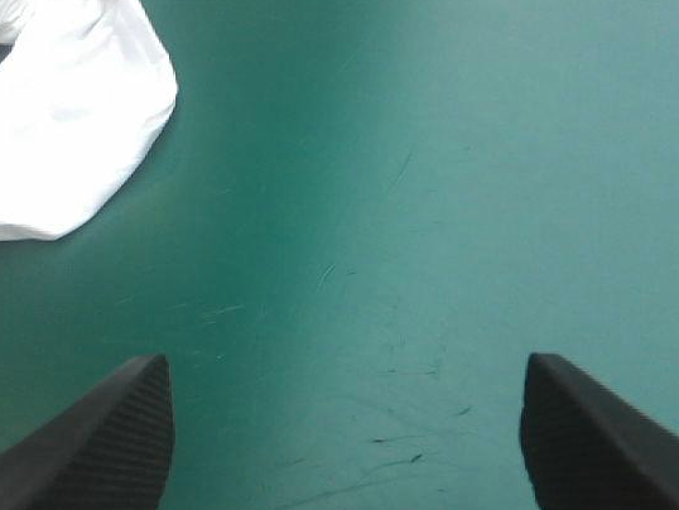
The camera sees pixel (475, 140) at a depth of 14.8 inches.
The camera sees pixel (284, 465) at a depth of 11.8 inches.
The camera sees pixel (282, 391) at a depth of 12.4 inches.
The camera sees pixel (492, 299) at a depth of 12.9 inches.
